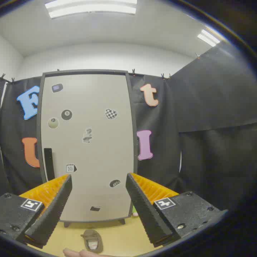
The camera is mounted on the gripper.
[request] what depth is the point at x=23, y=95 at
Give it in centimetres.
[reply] 84.4cm.
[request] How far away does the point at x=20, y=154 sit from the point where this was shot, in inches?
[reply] 31.1in.
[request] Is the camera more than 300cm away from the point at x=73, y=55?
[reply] Nope.
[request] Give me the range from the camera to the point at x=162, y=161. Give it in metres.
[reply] 1.217m.
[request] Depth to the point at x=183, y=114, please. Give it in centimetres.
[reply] 97.5cm.
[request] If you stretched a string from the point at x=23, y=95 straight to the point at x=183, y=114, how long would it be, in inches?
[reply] 64.9in.
